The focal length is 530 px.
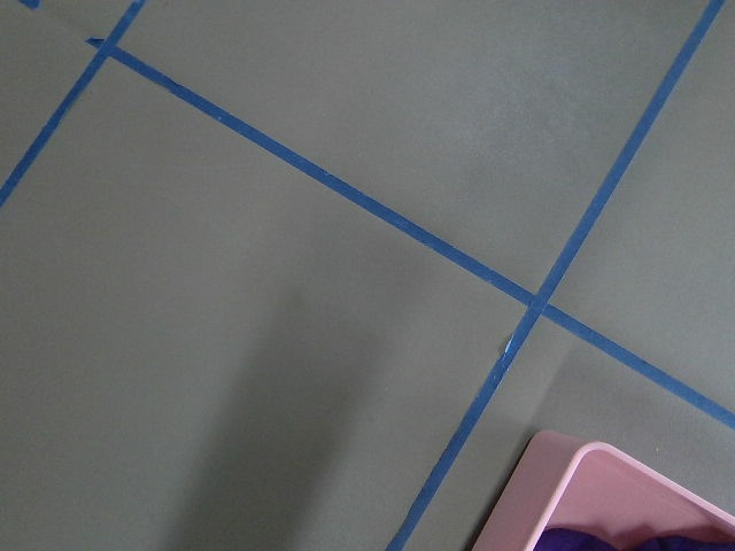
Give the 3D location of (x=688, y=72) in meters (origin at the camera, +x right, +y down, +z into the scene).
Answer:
(0.254, -0.160, 0.420)

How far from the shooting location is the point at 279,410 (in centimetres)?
39.8

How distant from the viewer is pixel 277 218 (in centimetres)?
41.4

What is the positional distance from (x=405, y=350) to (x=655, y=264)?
0.201 metres

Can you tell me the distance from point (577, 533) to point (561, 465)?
0.110m

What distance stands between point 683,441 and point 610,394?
0.204 ft

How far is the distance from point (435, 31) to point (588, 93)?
13.1 centimetres

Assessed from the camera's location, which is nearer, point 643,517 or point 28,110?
point 643,517

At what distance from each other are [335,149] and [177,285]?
0.532ft

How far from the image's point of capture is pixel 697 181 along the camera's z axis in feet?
1.345

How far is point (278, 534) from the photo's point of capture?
15.24 inches

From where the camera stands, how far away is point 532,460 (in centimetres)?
36.1

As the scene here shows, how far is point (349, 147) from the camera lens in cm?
42.0

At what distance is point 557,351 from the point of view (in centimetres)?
39.8

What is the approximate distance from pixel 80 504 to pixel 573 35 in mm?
524

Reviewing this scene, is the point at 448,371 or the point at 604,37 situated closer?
the point at 448,371

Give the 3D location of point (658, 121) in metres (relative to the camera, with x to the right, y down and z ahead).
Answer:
(0.227, -0.120, 0.416)

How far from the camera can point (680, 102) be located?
418mm

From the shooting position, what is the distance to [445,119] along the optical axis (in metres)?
0.420

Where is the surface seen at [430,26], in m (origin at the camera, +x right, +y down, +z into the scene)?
(0.049, -0.200, 0.430)
